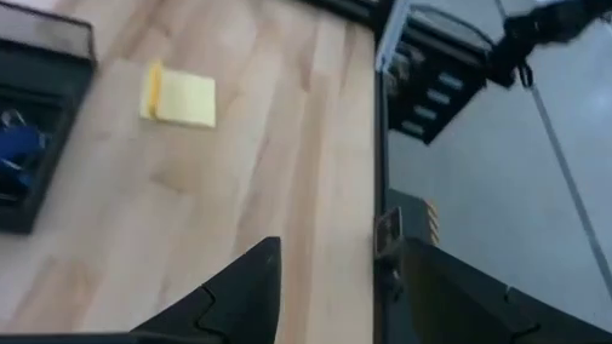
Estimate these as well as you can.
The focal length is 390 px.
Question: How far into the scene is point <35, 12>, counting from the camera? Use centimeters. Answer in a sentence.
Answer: From where the picture was taken, point <35, 12> is about 37.5 cm away.

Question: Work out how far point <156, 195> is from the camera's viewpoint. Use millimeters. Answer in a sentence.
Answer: Measured from the camera, point <156, 195> is 356 mm away.

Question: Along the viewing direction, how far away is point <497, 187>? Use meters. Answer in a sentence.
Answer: From the lens, point <497, 187> is about 1.994 m away.

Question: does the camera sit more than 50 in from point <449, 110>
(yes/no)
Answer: no

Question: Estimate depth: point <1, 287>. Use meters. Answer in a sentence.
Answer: The camera sees point <1, 287> at a depth of 0.269 m.

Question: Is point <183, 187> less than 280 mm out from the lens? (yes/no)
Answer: no

